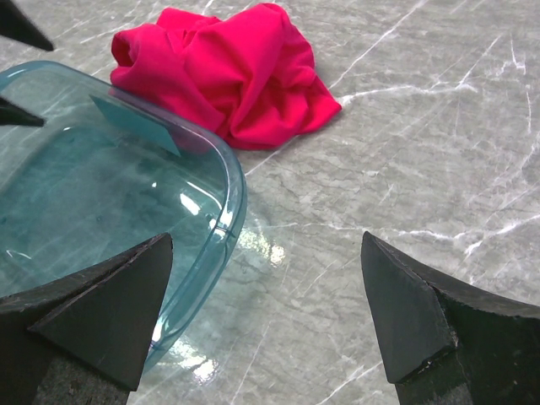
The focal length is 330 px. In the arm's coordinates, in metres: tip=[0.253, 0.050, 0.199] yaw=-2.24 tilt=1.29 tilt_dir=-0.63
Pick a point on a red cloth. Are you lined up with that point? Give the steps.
Red cloth: at (239, 76)
Where the gripper would land if lowered straight down: (301, 298)
Offset right in the picture ≈ -0.053 m
Offset up in the picture ≈ 0.213 m
Picture right, in the arm's axes = (cos(yaw), sin(yaw)) = (cos(-2.24), sin(-2.24)) = (-0.620, -0.784)
Picture up, in the arm's axes = (-sin(yaw), cos(yaw)) = (0.784, -0.620)
Move = offset right * picture right + offset up * picture up = -0.053 * (-0.620, -0.784) + 0.213 * (0.784, -0.620) = (0.200, -0.091) m
Target = tip + move = (0.253, 0.050) + (0.200, -0.091) = (0.453, -0.041) m
Distance to move = sqrt(0.200^2 + (-0.091)^2) = 0.220 m
Lined up (within 0.02 m)? 0.220 >= 0.02, so no
